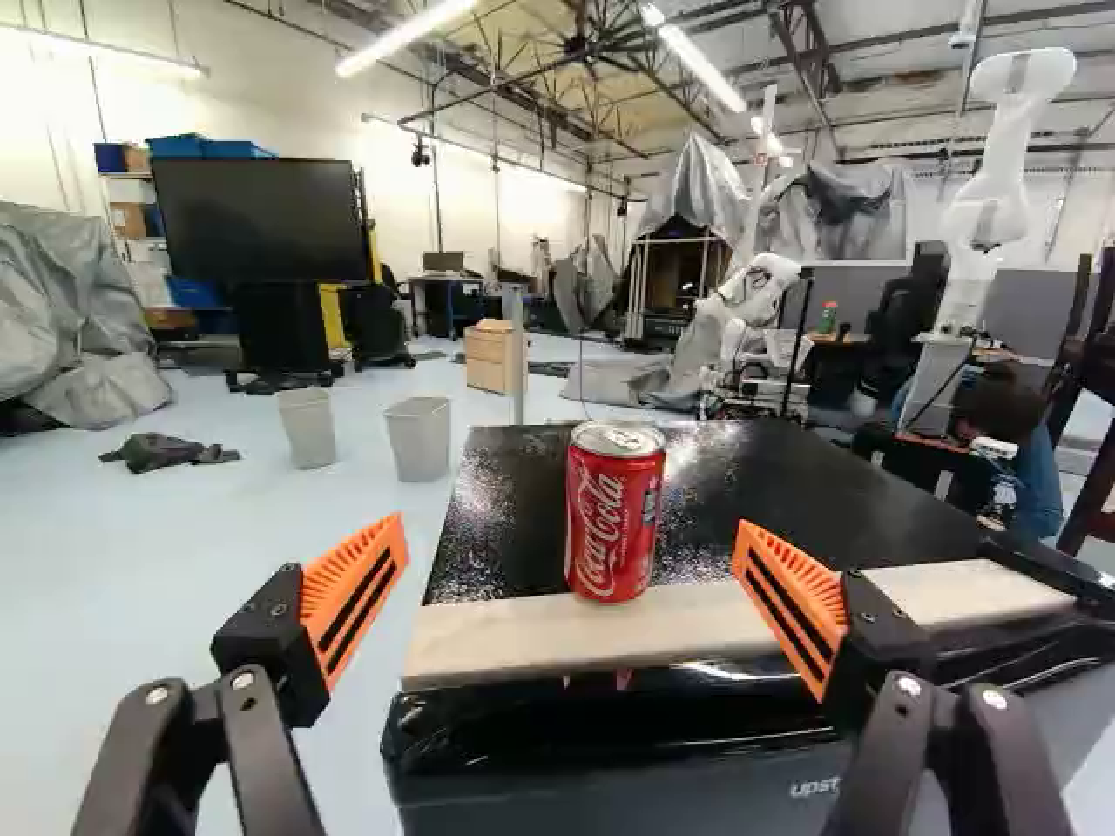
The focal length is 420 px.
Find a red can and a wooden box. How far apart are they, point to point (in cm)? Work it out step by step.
Red can: at (614, 469), depth ≈ 22.6 cm
Wooden box: at (490, 343), depth ≈ 360.4 cm
Difference across the image ≈ 110.2 cm
Depth difference = 360.4 − 22.6 = 337.8 cm
Distance = √(difference across the image² + depth difference²) = √(110.2² + 337.8²) = 355.3 cm
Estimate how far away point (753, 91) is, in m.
6.38
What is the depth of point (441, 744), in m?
0.20
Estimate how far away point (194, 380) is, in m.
4.00
